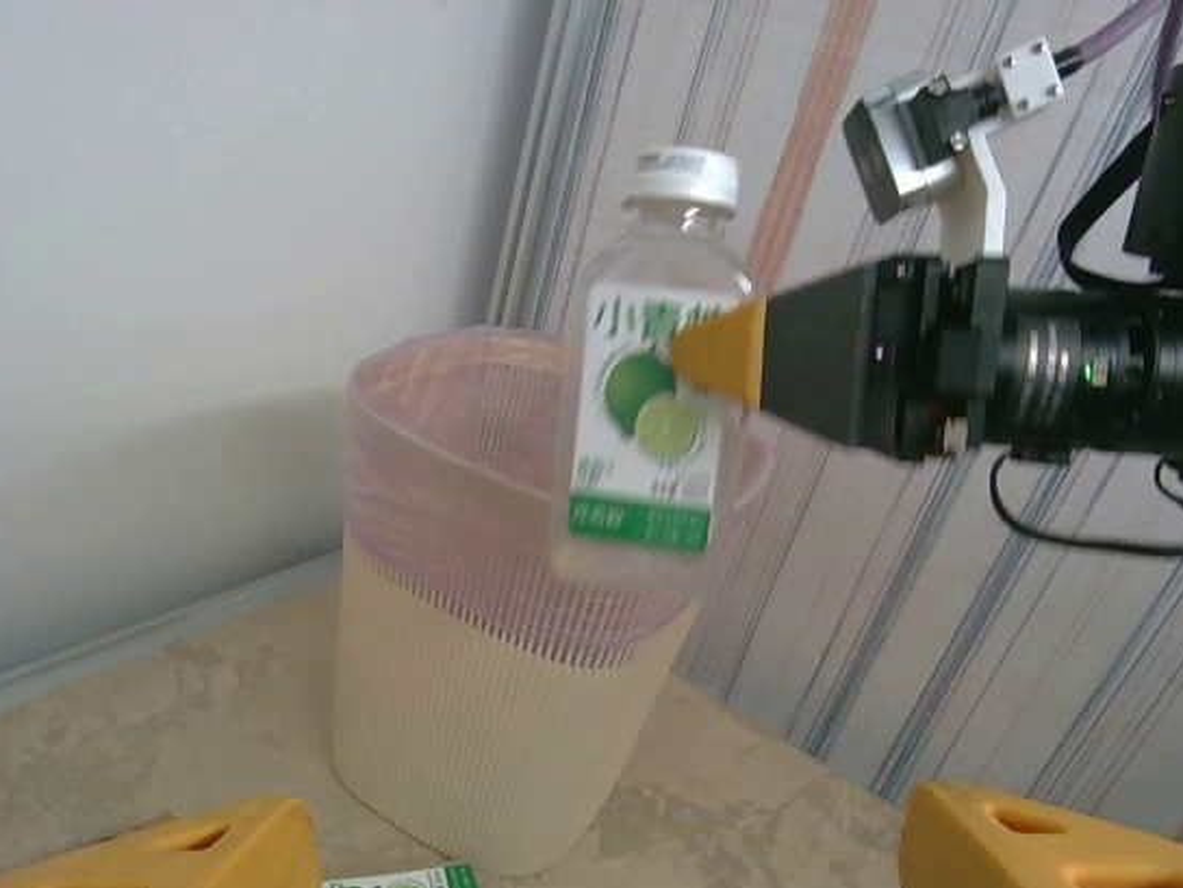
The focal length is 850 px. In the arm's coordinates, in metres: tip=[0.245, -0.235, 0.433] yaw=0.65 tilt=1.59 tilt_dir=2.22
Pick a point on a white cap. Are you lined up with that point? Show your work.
White cap: pixel (673, 172)
Spot straight below the gripper: below the image
Gap right in the image ≈ 0.011 m
Gap up in the image ≈ 0.246 m
Image right, in the arm's axes = (cos(yaw), sin(yaw)) = (cos(0.65), sin(0.65)) = (0.796, 0.605)
Image up, in the arm's axes = (-sin(yaw), cos(yaw)) = (-0.605, 0.796)
Move = gap right · image right + gap up · image up = 0.011 · (0.796, 0.605) + 0.246 · (-0.605, 0.796) = (-0.140, 0.202) m
Goal = tip + move = (0.245, -0.235) + (-0.140, 0.202) = (0.105, -0.033) m
Length of the move = √((-0.140)² + 0.202²) = 0.246 m
Lined up (within 0.02 m)? 0.246 ≥ 0.02, so no
